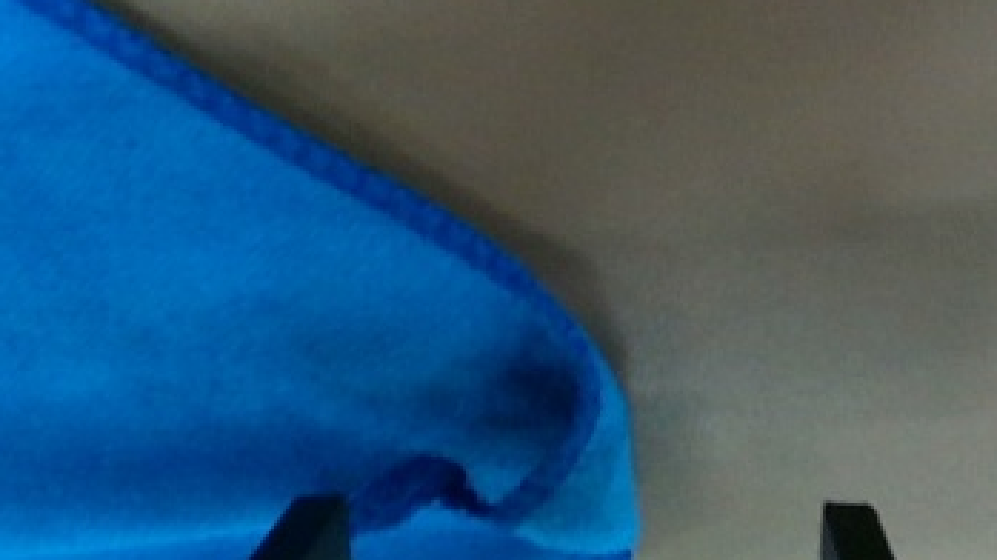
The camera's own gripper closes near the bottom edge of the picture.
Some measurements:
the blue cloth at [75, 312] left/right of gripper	Left
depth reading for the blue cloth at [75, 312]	6 in
